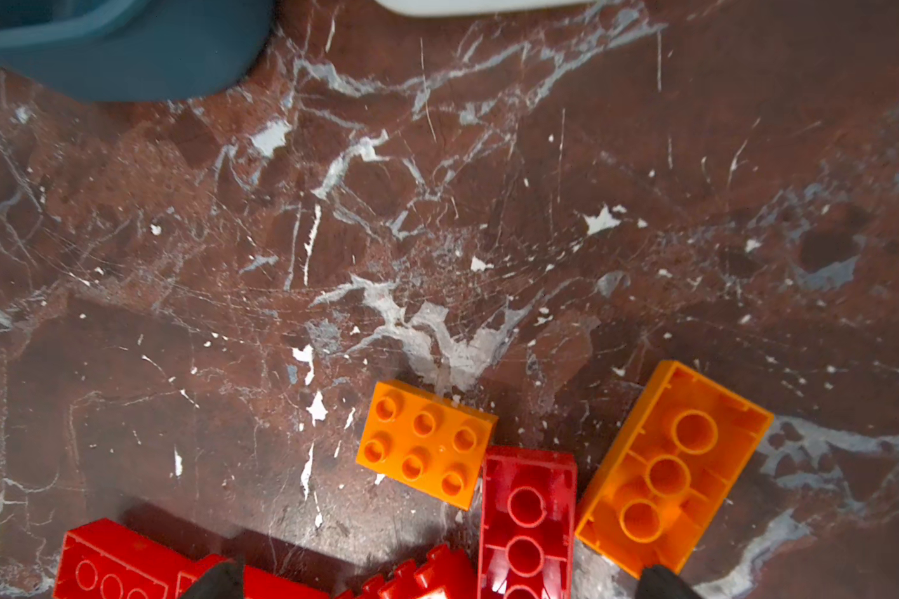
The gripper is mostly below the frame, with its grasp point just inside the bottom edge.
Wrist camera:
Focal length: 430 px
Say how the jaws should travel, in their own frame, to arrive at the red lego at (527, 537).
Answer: right 1.4 inches, then down 1.5 inches, then forward 1.7 inches
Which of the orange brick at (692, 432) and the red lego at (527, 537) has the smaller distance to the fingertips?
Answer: the red lego
